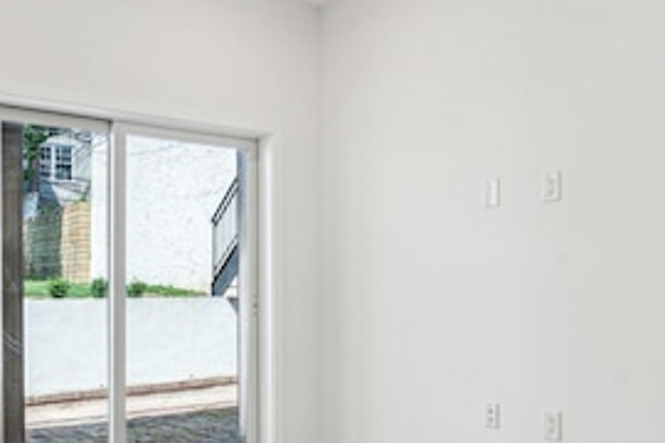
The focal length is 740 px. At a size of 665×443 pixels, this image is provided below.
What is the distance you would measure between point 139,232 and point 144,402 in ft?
2.93

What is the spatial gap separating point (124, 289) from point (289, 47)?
1678 millimetres

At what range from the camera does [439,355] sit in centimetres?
361

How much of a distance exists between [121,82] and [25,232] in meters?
0.87

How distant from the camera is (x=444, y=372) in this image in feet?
11.7

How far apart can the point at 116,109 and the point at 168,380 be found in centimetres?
143

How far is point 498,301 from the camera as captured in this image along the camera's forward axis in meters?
3.36

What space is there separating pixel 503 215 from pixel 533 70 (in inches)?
24.4

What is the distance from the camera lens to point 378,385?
3933 millimetres

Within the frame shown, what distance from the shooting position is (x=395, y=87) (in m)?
3.97

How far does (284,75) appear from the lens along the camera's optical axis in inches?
170

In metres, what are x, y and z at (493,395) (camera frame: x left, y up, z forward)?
(-0.71, -0.79, 3.34)

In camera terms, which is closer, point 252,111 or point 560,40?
point 560,40

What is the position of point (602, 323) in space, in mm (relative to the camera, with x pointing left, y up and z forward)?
(-1034, -407, 2959)

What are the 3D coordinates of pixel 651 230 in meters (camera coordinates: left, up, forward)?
(-1.15, -0.04, 2.84)

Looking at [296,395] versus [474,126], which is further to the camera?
[296,395]

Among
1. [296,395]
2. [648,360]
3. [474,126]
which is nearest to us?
[648,360]

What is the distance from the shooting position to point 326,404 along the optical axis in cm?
425

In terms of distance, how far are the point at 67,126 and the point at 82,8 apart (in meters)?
0.56

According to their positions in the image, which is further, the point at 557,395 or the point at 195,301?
the point at 195,301

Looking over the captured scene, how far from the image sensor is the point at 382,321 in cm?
393

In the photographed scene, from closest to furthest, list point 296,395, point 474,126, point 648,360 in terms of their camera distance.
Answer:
point 648,360 → point 474,126 → point 296,395

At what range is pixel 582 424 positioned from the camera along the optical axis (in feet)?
9.80
